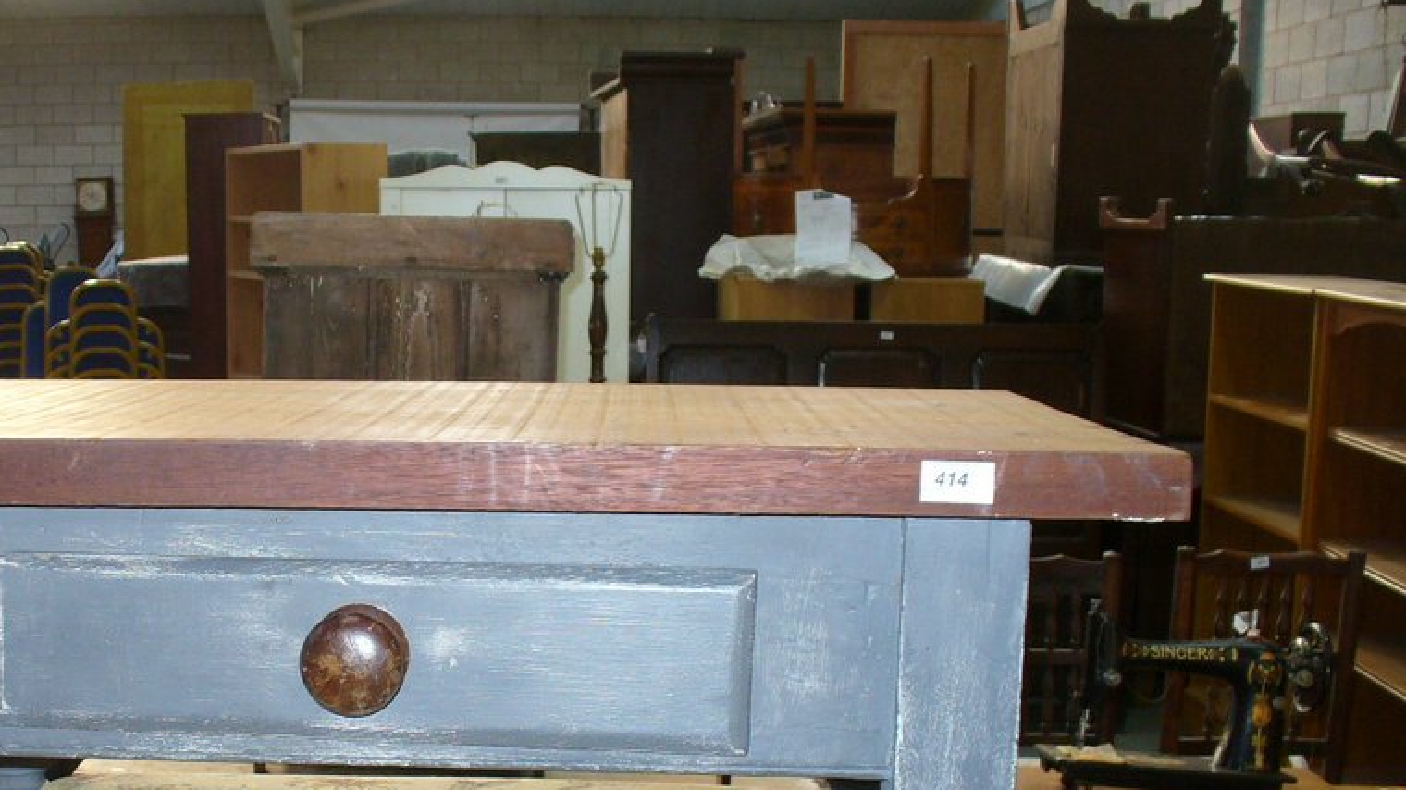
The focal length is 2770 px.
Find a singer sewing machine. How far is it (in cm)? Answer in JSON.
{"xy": [1245, 733], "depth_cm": 299.8}
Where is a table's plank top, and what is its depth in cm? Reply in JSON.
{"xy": [378, 450], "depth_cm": 178.5}
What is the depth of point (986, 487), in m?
1.768
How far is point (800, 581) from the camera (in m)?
1.828
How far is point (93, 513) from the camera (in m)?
1.857
